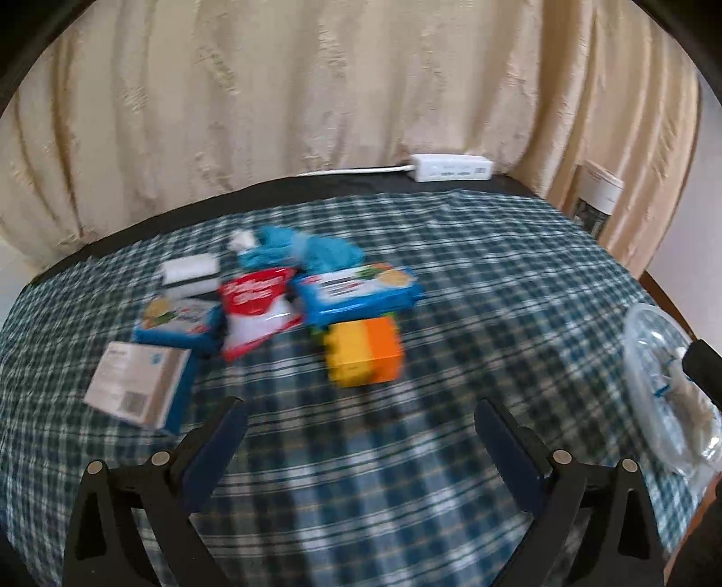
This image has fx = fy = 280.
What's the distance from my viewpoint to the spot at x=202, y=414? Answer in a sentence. From the viewpoint of this photo, the spot at x=202, y=414 is 15.9 centimeters away.
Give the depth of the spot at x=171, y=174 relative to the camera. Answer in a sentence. The camera is separated from the spot at x=171, y=174 by 31.8 centimeters.
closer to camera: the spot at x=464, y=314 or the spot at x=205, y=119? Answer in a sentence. Of the spot at x=464, y=314 and the spot at x=205, y=119, the lower depth value goes to the spot at x=464, y=314.
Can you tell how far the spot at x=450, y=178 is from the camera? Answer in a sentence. From the lens, the spot at x=450, y=178 is about 44.5 centimeters away.
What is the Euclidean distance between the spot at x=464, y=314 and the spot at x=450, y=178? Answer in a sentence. The estimated distance from the spot at x=450, y=178 to the spot at x=464, y=314 is 34.0 centimeters.
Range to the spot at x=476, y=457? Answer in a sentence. By my estimate, the spot at x=476, y=457 is 14.9 centimeters from the camera.
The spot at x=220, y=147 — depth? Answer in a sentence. By my estimate, the spot at x=220, y=147 is 32.3 centimeters from the camera.
